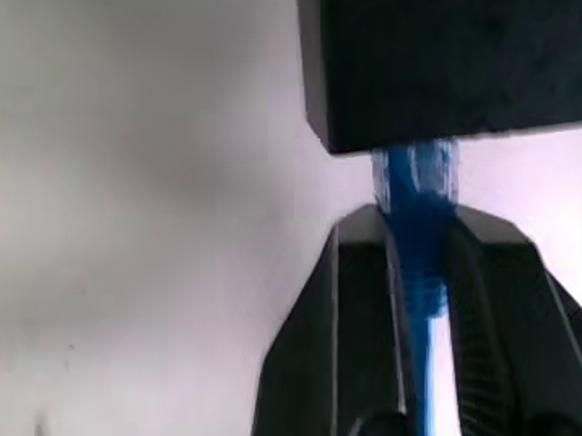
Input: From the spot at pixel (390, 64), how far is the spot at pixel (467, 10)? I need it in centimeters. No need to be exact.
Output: Around 1cm, point to point.
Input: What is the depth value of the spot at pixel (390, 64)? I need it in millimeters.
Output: 64mm.
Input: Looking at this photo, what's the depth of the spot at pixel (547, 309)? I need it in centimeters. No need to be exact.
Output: Roughly 7cm from the viewpoint.
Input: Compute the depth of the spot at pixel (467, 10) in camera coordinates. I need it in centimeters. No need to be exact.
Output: Approximately 6cm.
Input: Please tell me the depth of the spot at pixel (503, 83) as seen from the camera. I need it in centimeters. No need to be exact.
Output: Close to 6cm.
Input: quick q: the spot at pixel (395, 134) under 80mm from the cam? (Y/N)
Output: Y
